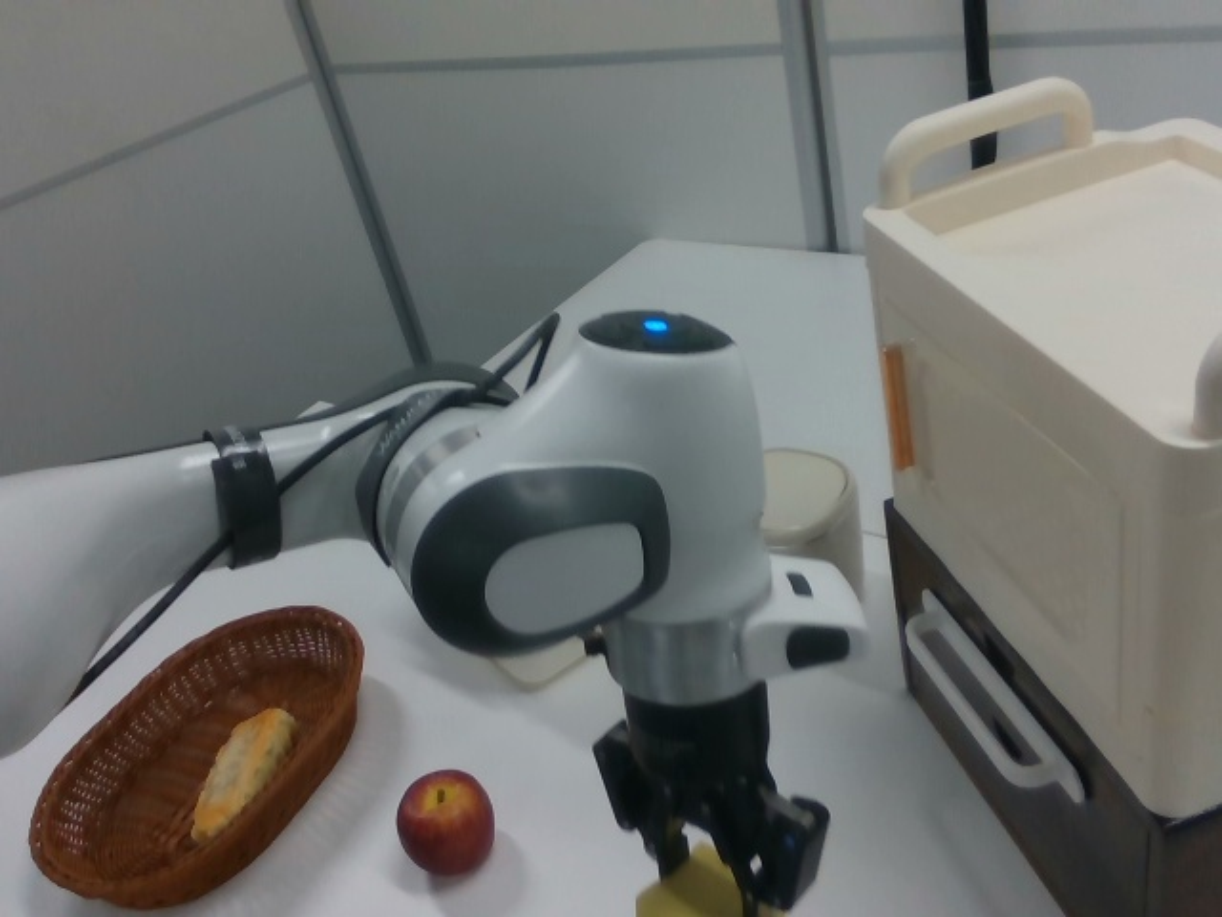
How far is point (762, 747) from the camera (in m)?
0.593
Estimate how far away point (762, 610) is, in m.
0.551
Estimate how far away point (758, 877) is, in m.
0.617
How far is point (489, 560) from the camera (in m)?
0.468
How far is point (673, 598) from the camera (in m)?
0.531
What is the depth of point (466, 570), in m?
0.470
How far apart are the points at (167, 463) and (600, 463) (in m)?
0.199
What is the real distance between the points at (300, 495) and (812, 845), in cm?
31.5
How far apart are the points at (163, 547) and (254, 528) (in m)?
0.043
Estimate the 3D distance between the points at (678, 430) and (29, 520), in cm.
25.8
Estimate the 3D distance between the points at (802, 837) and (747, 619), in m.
0.123
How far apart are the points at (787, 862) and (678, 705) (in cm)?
10.2
